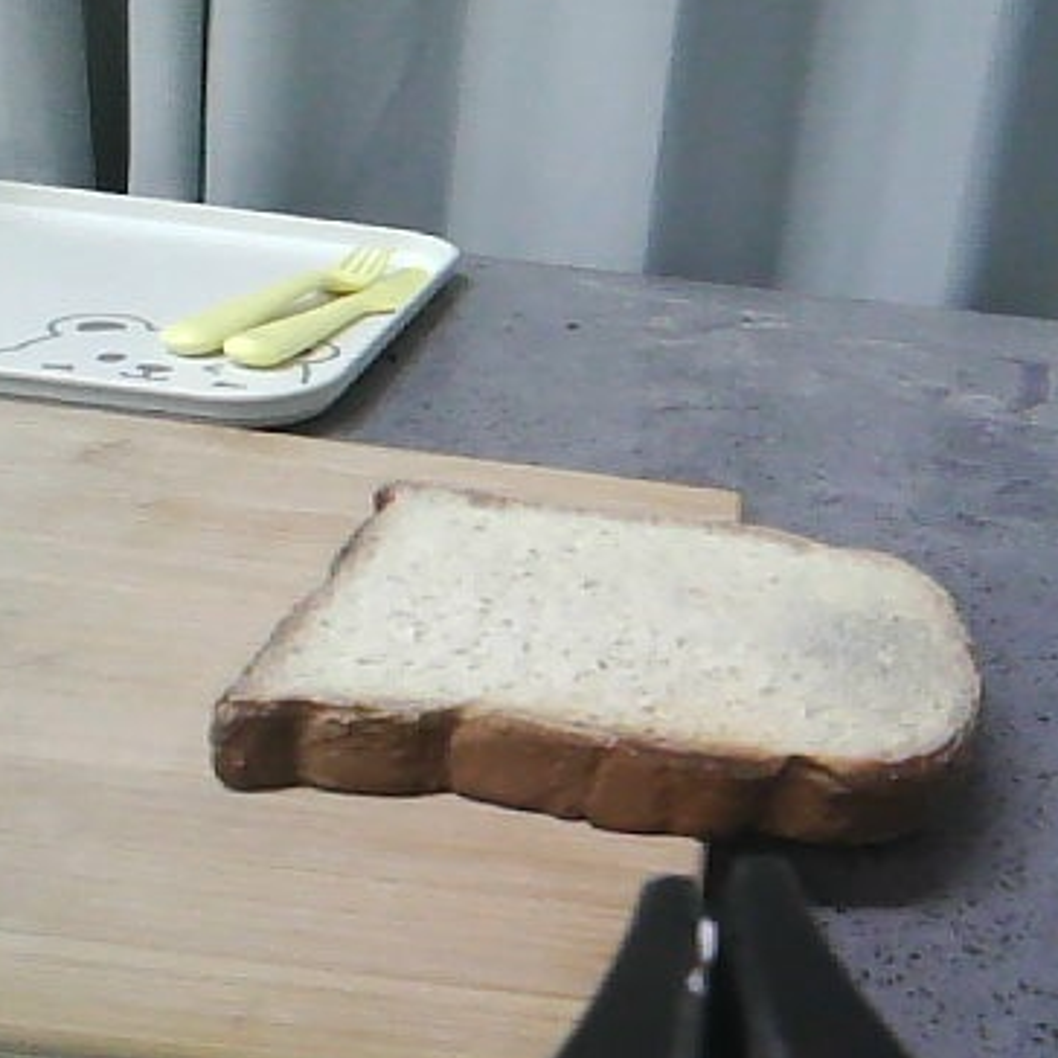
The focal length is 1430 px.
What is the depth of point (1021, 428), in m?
0.557
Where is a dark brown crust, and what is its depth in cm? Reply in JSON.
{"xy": [553, 768], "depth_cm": 25.4}
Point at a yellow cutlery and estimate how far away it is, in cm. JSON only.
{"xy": [292, 315], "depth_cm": 56.9}
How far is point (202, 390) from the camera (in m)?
0.447
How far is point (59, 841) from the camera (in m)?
0.237
